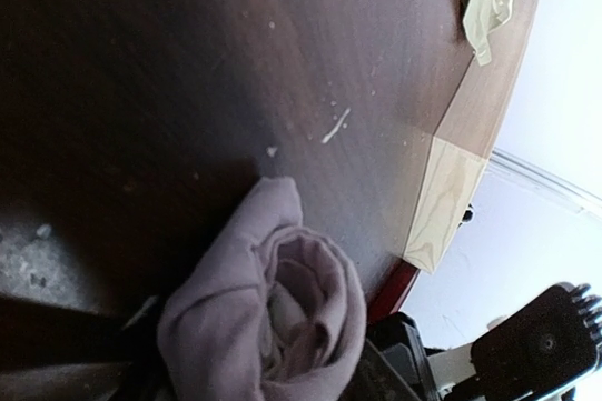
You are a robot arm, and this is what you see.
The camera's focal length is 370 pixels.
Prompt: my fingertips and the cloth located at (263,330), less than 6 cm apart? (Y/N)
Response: Y.

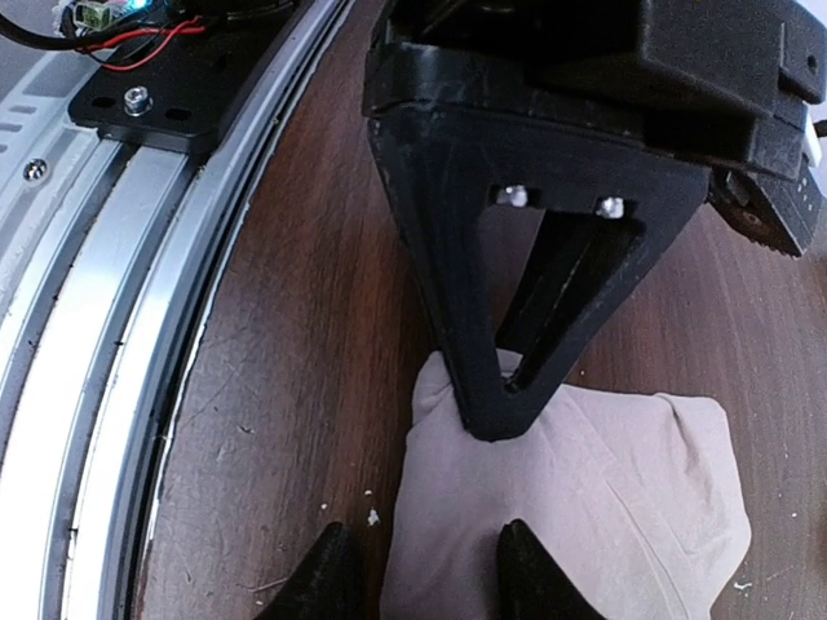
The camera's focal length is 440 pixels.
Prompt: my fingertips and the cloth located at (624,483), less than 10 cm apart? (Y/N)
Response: Y.

